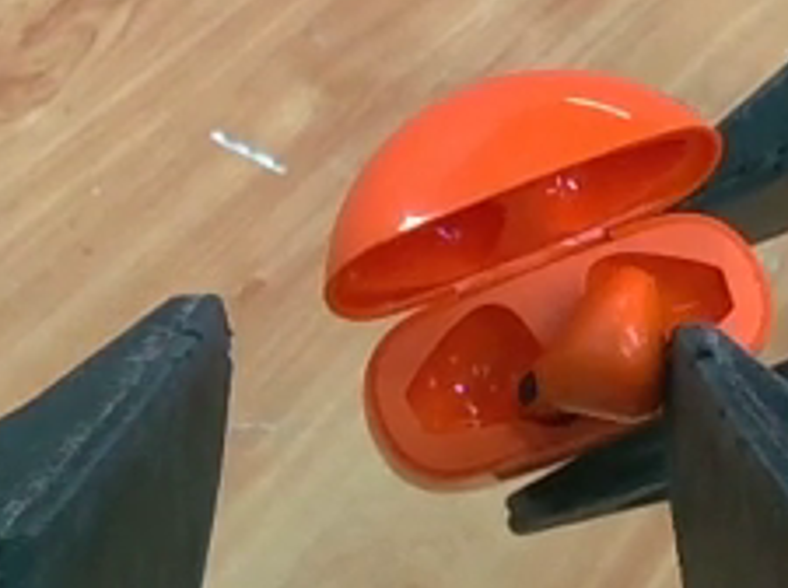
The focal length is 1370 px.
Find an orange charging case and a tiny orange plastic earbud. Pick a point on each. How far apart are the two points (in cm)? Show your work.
Orange charging case: pixel (478, 222), depth: about 15.4 cm
Tiny orange plastic earbud: pixel (604, 369), depth: about 15.1 cm
Gap in the image plane: about 2.1 cm
Depth gap = 15.4 - 15.1 = 0.3 cm
Straight-line distance = sqrt(gap in the image plane^2 + depth gap^2) = sqrt(2.1^2 + 0.3^2) = 2.1 cm
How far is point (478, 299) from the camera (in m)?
0.155
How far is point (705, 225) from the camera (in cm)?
15.9
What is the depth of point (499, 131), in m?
0.147
